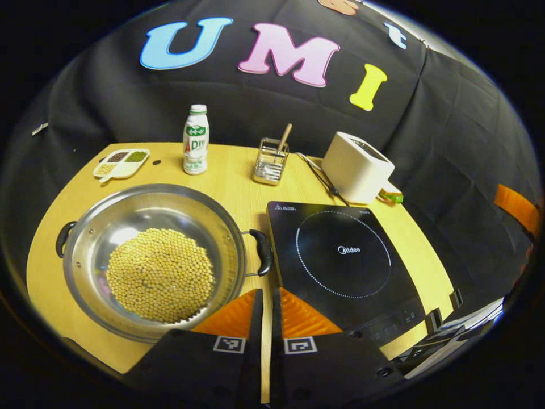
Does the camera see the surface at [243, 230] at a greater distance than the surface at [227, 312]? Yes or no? Yes.
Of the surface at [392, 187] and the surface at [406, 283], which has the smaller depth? The surface at [406, 283].
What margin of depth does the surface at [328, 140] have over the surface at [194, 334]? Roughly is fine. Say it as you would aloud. Seventy centimetres.
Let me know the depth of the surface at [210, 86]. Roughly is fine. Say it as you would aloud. Fifty centimetres.
